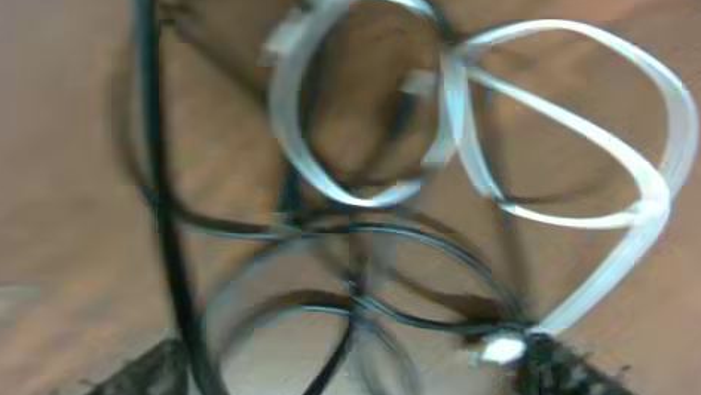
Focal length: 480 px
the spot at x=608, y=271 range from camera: 24.3 centimetres
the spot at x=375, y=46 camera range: 25.0 centimetres
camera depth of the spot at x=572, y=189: 24.7 centimetres
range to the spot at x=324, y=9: 25.0 centimetres
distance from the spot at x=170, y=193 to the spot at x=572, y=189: 20.2 centimetres
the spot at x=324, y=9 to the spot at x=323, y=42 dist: 1.7 centimetres
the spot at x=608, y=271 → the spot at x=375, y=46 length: 16.4 centimetres
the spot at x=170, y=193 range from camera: 23.5 centimetres
